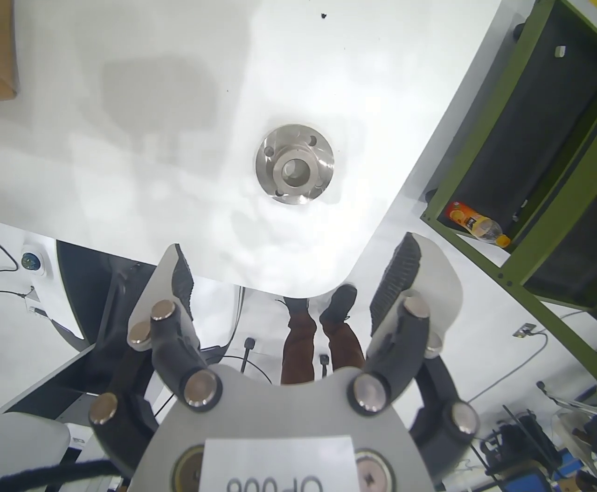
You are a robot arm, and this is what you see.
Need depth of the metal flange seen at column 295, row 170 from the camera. 14.8 cm
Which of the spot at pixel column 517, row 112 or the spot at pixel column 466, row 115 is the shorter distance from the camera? the spot at pixel column 517, row 112
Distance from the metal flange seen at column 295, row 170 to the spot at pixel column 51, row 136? 18.0 cm
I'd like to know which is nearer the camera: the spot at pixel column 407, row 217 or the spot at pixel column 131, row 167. the spot at pixel column 131, row 167
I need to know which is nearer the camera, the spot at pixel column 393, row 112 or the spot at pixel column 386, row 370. the spot at pixel column 386, row 370
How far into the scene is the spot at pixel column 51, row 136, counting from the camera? 15.1 cm
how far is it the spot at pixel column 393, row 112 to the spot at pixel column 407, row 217 82.5 cm
